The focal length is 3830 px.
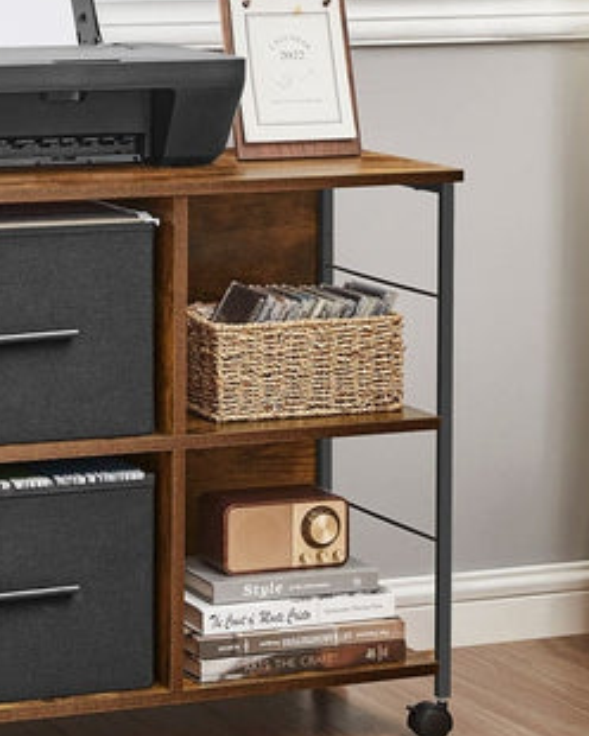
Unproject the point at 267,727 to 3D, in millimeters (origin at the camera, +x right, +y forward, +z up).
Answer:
(-37, 5185, -486)

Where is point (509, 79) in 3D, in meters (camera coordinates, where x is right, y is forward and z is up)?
(0.32, 5.73, 0.43)

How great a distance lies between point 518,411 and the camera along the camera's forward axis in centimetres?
585

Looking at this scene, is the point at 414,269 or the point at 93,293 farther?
the point at 414,269

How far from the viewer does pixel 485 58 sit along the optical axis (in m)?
5.70

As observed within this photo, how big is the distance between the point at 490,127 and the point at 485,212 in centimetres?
13

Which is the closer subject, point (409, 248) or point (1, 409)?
point (1, 409)

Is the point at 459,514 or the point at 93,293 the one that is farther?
the point at 459,514

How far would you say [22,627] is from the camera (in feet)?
15.8

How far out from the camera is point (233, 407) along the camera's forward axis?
16.2 feet

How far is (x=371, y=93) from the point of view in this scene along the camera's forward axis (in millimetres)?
5599

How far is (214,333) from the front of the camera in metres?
4.91

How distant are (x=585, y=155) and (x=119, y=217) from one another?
1.18m

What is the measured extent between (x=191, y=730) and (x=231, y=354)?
0.57 metres

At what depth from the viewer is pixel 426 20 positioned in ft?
18.3

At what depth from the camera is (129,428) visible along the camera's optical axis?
4.87 metres

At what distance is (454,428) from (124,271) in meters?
1.11

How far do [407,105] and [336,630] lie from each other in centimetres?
93

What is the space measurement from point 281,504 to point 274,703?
1.27ft

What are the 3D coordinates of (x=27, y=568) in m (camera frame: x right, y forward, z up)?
(-0.34, 4.81, -0.25)

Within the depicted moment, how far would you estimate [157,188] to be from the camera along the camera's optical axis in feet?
15.7
